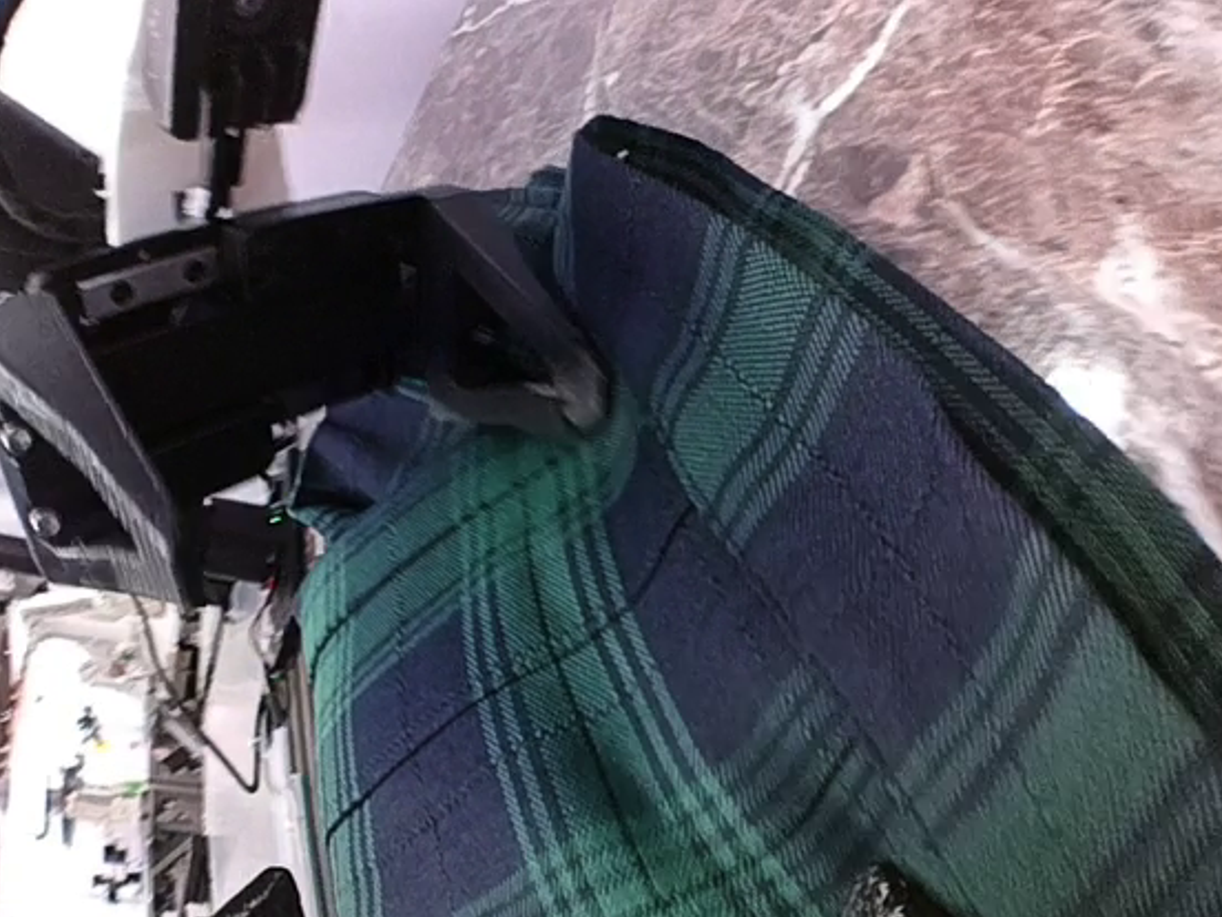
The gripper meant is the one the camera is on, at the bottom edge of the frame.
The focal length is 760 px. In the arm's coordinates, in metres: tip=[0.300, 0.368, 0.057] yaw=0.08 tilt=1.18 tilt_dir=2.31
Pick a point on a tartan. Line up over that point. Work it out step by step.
Tartan: pixel (846, 610)
Going straight down, the gripper lands at: (746, 892)
Error right in the image: about 0.022 m
Error up in the image: about 0.042 m
Image right, in the arm's axes = (cos(yaw), sin(yaw)) = (cos(0.08), sin(0.08)) = (0.997, 0.080)
Image up, in the arm's axes = (-sin(yaw), cos(yaw)) = (-0.080, 0.997)
Move = error right * image right + error up * image up = 0.022 * (0.997, 0.080) + 0.042 * (-0.080, 0.997) = (0.019, 0.044) m
Goal = tip + move = (0.300, 0.368) + (0.019, 0.044) = (0.319, 0.412) m
Length of the move = sqrt(0.019^2 + 0.044^2) = 0.048 m
Lined up before moving (within 0.02 m)? 0.048 >= 0.02, so no
